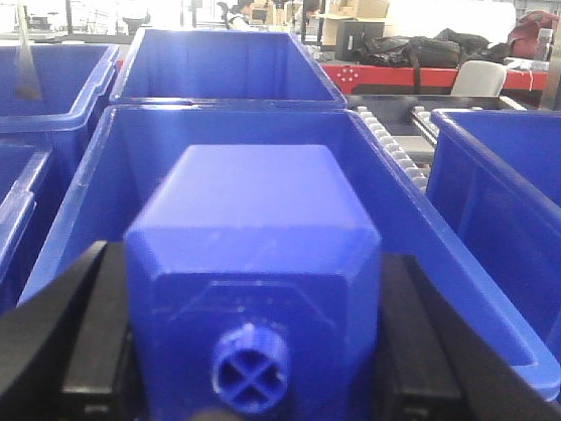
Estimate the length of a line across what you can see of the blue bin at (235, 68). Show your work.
Real size ≈ 33.9 cm
Edge pixels: (123, 65), (322, 71)
Size in pixels = √((322 - 123)² + (71 - 65)²) = 199 px
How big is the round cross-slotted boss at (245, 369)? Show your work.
Real size ≈ 1.2 cm
Edge pixels: (213, 369), (288, 369)
Size in pixels = 288 - 213 = 75 px
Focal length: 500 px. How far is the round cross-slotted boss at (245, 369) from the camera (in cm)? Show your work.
Depth = focal length × real size / size in pixels = 500 × 1.2 / 75 = 8.0 cm
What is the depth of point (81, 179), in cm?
49.2
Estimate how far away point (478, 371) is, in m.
0.08
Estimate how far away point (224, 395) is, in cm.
8.0
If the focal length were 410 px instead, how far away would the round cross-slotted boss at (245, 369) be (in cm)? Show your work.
Depth = focal length × real size / size in pixels = 410 × 1.2 / 75 = 6.6 cm
